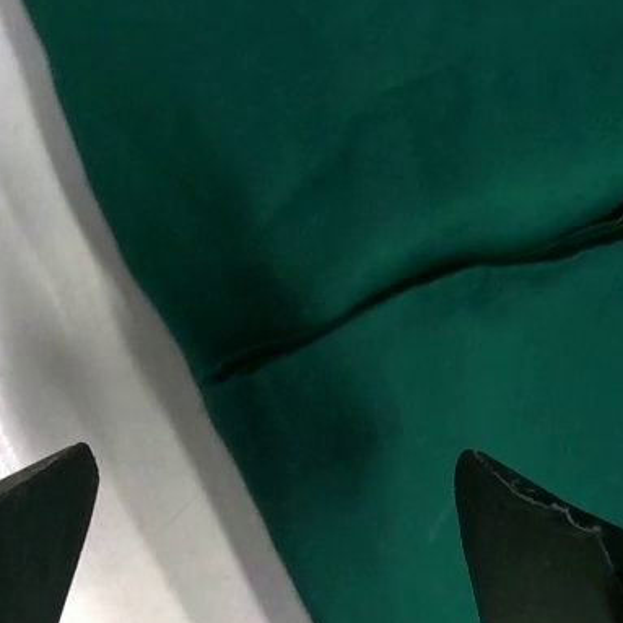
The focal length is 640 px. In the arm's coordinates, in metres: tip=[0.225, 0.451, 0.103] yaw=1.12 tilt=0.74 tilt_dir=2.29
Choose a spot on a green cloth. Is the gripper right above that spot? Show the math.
Green cloth: pixel (337, 179)
Where the gripper would land: (245, 434)
Gap right in the image ≈ 0.021 m
Gap up in the image ≈ 0.066 m
Image right, in the arm's axes = (cos(yaw), sin(yaw)) = (cos(1.12), sin(1.12)) = (0.436, 0.900)
Image up, in the arm's axes = (-sin(yaw), cos(yaw)) = (-0.900, 0.436)
Move = gap right × image right + gap up × image up = 0.021 × (0.436, 0.900) + 0.066 × (-0.900, 0.436) = (-0.050, 0.048) m
Target = tip + move = (0.225, 0.451) + (-0.050, 0.048) = (0.175, 0.499) m
Length of the move = √((-0.050)² + 0.048²) = 0.069 m
Lined up (within 0.02 m)? 0.069 ≥ 0.02, so no
